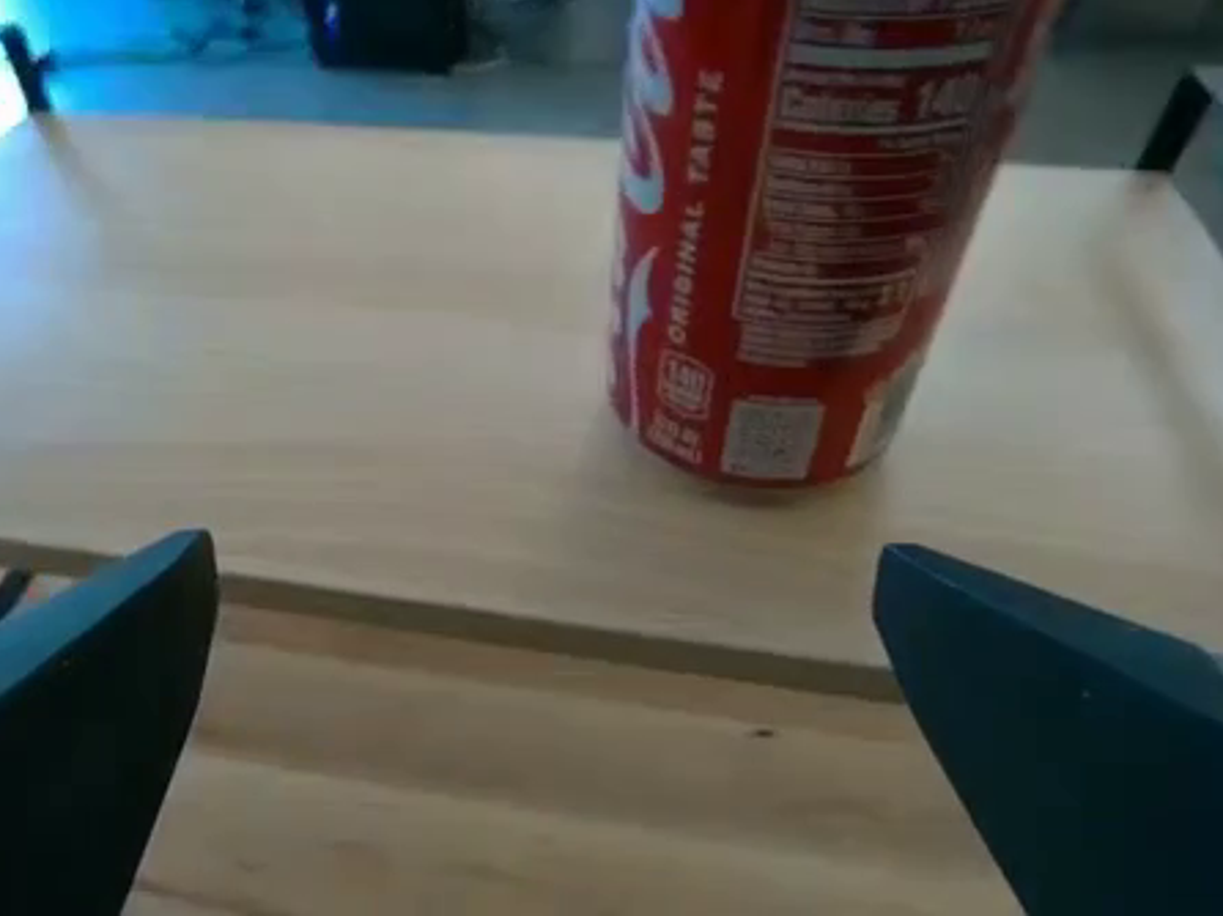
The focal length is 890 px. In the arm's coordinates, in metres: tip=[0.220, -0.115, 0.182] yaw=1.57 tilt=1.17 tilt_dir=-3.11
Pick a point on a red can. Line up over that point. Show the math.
Red can: at (834, 42)
Going straight down, the gripper lands at: (572, 776)
Gap right in the picture ≈ 0.040 m
Gap up in the picture ≈ 0.056 m
Picture right, in the arm's axes = (cos(yaw), sin(yaw)) = (cos(1.57), sin(1.57)) = (0.001, 1.000)
Picture up, in the arm's axes = (-sin(yaw), cos(yaw)) = (-1.000, 0.001)
Move = gap right * picture right + gap up * picture up = 0.040 * (0.001, 1.000) + 0.056 * (-1.000, 0.001) = (-0.056, 0.040) m
New position = tip + move = (0.220, -0.115) + (-0.056, 0.040) = (0.164, -0.075) m
Length of the move = sqrt((-0.056)^2 + 0.040^2) = 0.069 m
Lined up already (within 0.02 m)? 0.069 >= 0.02, so no
